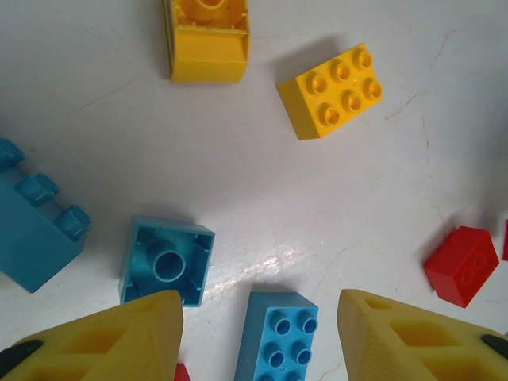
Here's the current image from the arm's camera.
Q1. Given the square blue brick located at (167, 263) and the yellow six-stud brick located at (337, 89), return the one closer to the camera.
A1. The square blue brick

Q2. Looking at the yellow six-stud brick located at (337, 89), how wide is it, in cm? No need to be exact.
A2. About 3 cm

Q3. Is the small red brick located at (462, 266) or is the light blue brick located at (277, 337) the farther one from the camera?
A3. The small red brick

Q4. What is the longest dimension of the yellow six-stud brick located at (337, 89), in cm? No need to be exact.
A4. About 5 cm

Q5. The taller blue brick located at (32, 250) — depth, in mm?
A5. About 95 mm

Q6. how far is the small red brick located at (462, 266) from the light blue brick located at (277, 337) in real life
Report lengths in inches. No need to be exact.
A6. About 6 in

